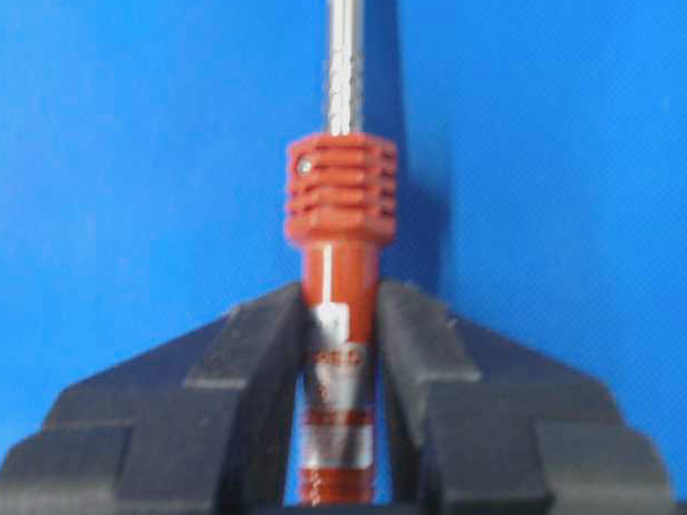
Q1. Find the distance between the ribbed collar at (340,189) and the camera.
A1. About 15.1 centimeters from the camera.

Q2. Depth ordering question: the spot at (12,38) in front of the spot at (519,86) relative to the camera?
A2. No

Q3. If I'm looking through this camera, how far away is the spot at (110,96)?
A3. The camera is 19.2 centimeters from the spot at (110,96).

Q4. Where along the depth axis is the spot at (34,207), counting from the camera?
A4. The camera is 19.2 centimeters from the spot at (34,207).

